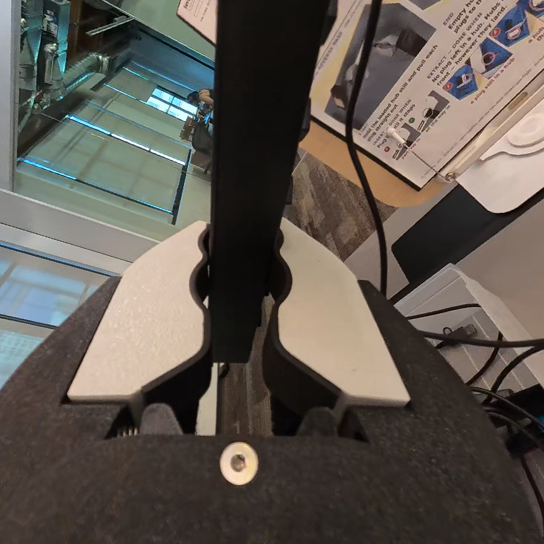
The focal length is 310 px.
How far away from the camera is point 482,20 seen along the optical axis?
1.041ft

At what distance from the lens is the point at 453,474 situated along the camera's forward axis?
5.9cm

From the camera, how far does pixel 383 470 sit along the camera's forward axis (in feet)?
0.177

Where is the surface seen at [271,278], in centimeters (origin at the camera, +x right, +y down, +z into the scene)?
(-0.1, 0.1, 11.0)

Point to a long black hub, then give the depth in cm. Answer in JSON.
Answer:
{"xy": [274, 73], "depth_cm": 6.5}

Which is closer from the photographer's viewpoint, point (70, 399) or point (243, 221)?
point (70, 399)

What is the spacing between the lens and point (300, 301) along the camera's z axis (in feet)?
0.289

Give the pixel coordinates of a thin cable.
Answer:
[353, 113]

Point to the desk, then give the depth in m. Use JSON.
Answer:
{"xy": [536, 274], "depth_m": 0.426}

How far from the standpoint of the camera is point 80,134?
4387 mm

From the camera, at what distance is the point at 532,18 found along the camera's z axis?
1.016 feet

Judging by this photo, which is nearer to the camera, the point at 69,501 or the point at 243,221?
the point at 69,501

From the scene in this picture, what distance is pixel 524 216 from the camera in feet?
1.486

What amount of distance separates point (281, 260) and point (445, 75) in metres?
0.379

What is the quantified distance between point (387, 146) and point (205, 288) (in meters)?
0.383

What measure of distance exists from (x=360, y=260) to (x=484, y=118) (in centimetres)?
38.1

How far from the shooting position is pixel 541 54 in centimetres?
32.2

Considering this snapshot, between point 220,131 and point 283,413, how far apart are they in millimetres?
506

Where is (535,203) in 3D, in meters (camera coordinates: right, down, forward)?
(0.348, -0.096, 0.448)
